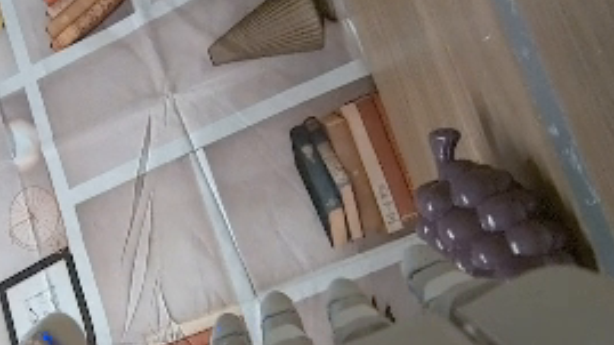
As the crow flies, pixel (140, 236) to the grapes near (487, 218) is 331 mm.
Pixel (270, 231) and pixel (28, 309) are 264 mm apart.
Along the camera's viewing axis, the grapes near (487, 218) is 280 mm out.
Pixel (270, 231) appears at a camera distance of 491 mm.
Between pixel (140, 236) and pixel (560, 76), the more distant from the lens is pixel (140, 236).
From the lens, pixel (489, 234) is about 279 mm away.
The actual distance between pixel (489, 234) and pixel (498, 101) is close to 73 mm.
